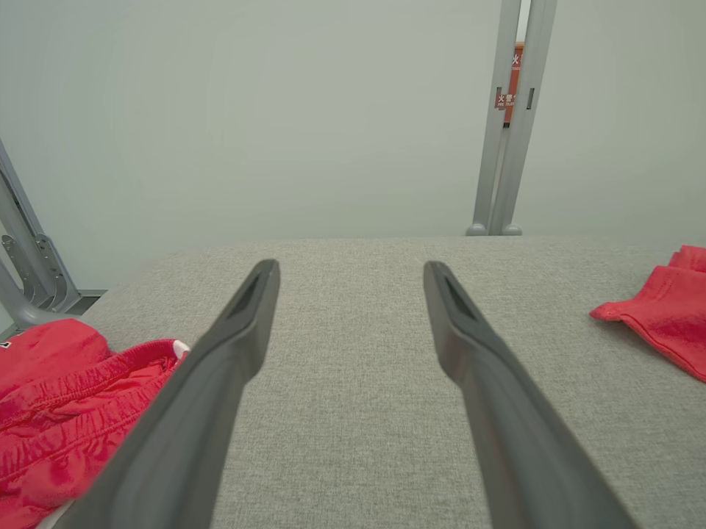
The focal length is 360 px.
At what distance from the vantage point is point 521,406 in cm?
6.5

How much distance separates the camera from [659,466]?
0.20 m

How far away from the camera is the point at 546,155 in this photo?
66.3 centimetres

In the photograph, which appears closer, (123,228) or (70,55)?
(70,55)

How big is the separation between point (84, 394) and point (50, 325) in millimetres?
101

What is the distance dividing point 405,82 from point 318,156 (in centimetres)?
20.3

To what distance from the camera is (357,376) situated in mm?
258

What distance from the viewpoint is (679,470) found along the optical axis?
0.20 m

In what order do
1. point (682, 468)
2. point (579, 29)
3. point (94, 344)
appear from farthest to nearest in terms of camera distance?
point (579, 29) > point (94, 344) > point (682, 468)

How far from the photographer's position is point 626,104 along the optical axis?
1.997ft

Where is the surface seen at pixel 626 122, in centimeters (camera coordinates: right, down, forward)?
(48.1, -25.0, 62.5)

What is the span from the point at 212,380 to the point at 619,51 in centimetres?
77.2

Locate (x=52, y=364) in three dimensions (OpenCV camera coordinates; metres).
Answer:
(-0.206, 0.069, 0.235)

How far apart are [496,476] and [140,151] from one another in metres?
0.81

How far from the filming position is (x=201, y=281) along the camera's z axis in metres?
0.38

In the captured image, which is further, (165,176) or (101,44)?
(165,176)

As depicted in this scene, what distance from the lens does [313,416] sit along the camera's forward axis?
0.765 feet

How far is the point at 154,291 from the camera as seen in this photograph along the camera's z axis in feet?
1.22

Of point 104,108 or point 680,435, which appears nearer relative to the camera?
point 680,435

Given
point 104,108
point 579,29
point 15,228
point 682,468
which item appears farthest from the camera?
point 15,228

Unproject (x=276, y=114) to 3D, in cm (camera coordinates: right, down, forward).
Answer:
(-14.1, -27.6, 64.2)

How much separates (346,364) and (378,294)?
0.288ft

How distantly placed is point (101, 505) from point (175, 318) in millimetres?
310
